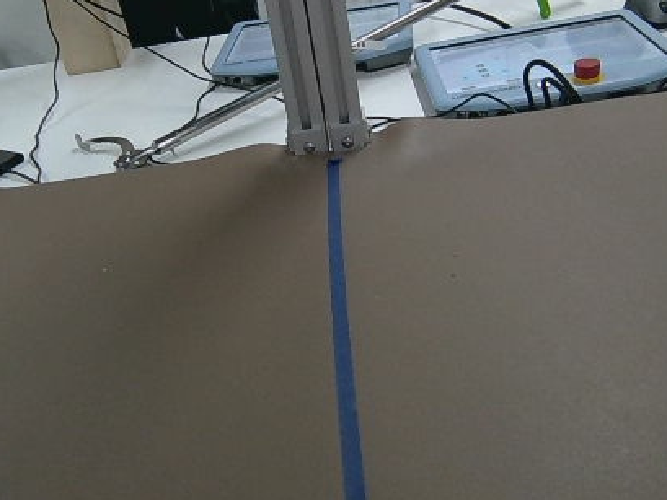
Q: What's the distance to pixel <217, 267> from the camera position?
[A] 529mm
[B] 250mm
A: [A] 529mm
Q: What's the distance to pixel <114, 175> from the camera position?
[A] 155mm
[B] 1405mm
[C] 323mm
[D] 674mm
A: [D] 674mm
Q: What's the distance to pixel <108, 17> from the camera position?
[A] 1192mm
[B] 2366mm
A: [A] 1192mm
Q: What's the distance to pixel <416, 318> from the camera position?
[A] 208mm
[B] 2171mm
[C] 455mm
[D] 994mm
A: [C] 455mm
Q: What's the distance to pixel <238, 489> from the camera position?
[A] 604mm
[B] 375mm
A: [B] 375mm
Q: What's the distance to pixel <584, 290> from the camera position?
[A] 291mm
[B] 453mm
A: [B] 453mm
